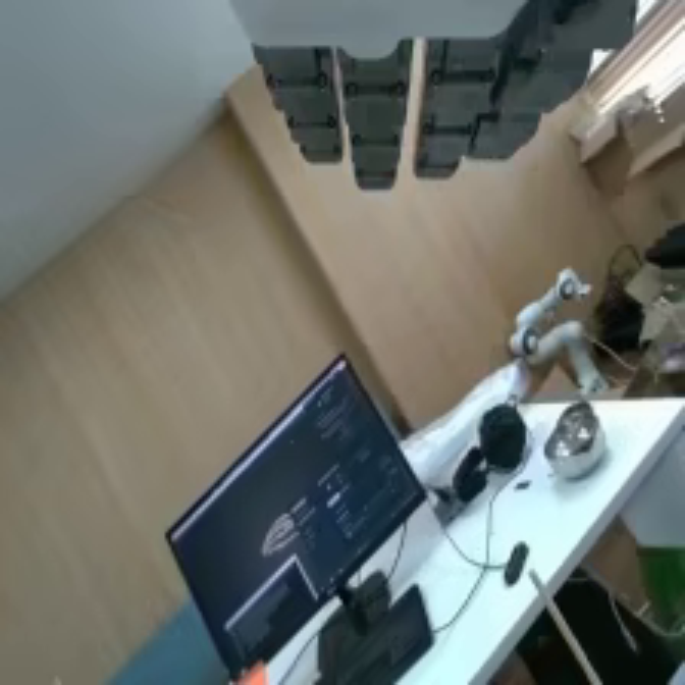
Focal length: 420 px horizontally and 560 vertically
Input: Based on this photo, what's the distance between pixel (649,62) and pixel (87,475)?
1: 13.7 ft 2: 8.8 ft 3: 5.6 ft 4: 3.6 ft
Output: 1
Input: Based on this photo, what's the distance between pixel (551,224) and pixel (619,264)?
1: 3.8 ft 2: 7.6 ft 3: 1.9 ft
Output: 3
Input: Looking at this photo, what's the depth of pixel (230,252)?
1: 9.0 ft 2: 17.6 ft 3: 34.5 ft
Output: 1
